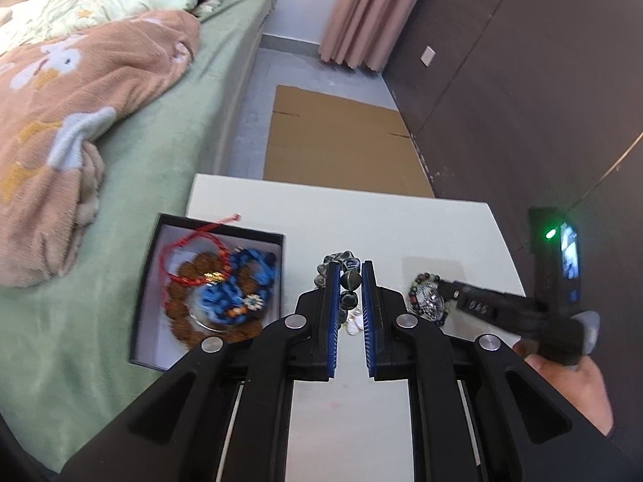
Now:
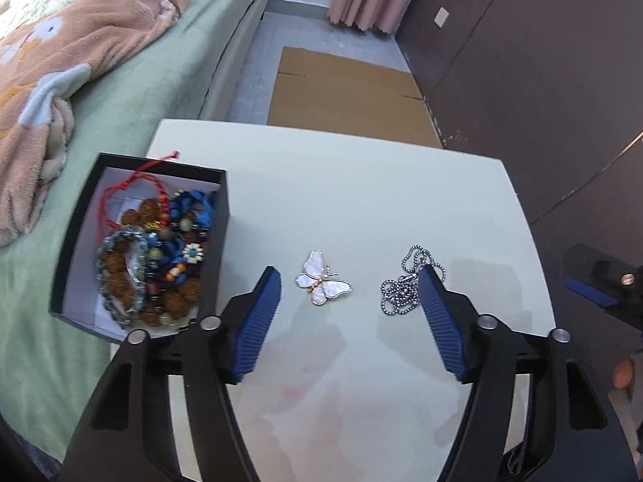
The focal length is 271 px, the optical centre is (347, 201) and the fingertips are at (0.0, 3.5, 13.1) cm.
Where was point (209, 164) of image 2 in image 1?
[263, 227]
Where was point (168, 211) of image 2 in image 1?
[229, 264]
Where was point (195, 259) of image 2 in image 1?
[255, 307]
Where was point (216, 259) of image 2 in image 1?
[277, 309]
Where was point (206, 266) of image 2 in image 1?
[268, 314]
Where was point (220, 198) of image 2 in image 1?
[278, 258]
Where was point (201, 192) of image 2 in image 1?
[257, 251]
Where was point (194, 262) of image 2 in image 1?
[254, 309]
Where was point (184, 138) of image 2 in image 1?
[220, 194]
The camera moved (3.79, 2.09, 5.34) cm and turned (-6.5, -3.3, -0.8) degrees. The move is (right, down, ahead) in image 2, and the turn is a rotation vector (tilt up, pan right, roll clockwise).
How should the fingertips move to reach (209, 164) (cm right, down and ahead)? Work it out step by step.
In image 1: (263, 227)
Lens distortion: too large to triangulate
Depth: about 22.0 cm
Right of the camera: about -12.5 cm
Down from the camera: about -3.3 cm
Offset = (right, down, depth) - fingertips = (-12.5, -3.3, 22.0) - (0.0, 3.5, 13.1) = (-12.5, -6.8, 8.9) cm
Is that point where the fingertips would close? no
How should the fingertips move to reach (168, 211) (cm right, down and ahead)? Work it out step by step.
In image 1: (229, 264)
Lens distortion: too large to triangulate
Depth: about 15.7 cm
Right of the camera: about -12.4 cm
Down from the camera: about 0.7 cm
Offset = (right, down, depth) - fingertips = (-12.4, 0.7, 15.7) - (0.0, 3.5, 13.1) = (-12.4, -2.8, 2.6) cm
Is that point where the fingertips would close? no
